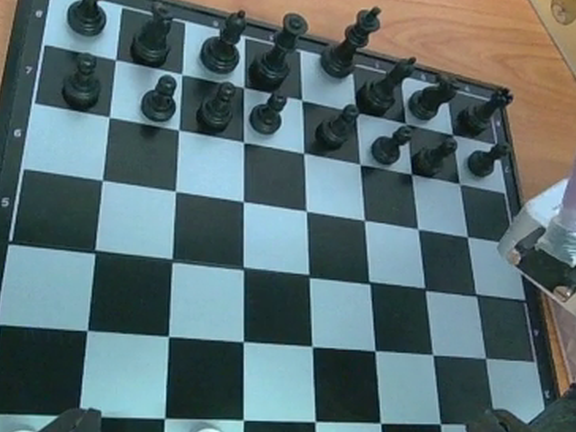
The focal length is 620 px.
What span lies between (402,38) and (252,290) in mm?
213

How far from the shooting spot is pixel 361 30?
1.013 ft

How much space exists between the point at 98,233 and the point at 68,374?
5.7 cm

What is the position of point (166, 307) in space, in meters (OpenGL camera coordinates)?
(-0.049, -0.037, -0.251)

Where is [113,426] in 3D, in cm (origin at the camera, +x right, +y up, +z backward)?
(-6.4, -7.7, -22.5)

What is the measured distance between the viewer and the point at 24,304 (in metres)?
0.230

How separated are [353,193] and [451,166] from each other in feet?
0.231

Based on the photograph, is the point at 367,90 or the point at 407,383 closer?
the point at 407,383

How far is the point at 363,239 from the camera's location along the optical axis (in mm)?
302

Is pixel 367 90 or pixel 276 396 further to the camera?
pixel 367 90

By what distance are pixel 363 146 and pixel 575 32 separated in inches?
8.93

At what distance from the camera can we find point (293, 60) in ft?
1.082

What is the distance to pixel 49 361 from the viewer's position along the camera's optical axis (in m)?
0.225

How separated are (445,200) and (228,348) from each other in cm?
15.0

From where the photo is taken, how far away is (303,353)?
0.266m

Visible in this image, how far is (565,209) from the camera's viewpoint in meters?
0.192

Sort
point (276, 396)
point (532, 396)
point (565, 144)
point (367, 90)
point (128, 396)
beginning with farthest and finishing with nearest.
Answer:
1. point (565, 144)
2. point (367, 90)
3. point (532, 396)
4. point (276, 396)
5. point (128, 396)

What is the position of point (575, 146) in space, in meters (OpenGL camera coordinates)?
(0.196, 0.047, -0.423)

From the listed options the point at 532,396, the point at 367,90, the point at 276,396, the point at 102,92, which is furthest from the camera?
the point at 367,90

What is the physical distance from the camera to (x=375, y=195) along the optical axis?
316 mm

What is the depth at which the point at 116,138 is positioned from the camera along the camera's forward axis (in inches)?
10.69

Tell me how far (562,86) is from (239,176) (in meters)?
0.280

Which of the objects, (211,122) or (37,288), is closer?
(37,288)
